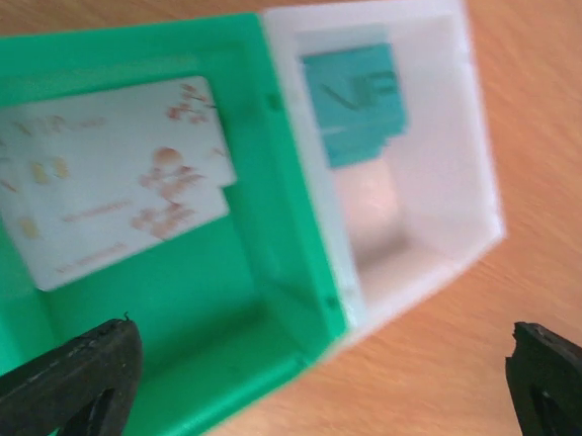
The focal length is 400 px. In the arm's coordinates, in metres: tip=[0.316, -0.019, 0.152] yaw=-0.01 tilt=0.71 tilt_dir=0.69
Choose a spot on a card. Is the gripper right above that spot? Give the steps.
Card: pixel (111, 172)
Going straight down, the gripper lands at: (180, 258)
Error right in the image ≈ -0.035 m
Error up in the image ≈ 0.044 m
Image right, in the arm's axes = (cos(yaw), sin(yaw)) = (cos(-0.01), sin(-0.01)) = (1.000, -0.010)
Image up, in the arm's axes = (-sin(yaw), cos(yaw)) = (0.010, 1.000)
Move = error right × image right + error up × image up = -0.035 × (1.000, -0.010) + 0.044 × (0.010, 1.000) = (-0.035, 0.044) m
Target = tip + move = (0.316, -0.019) + (-0.035, 0.044) = (0.281, 0.025) m
Distance to move = √((-0.035)² + 0.044²) = 0.056 m
Lined up (within 0.02 m)? 0.056 ≥ 0.02, so no
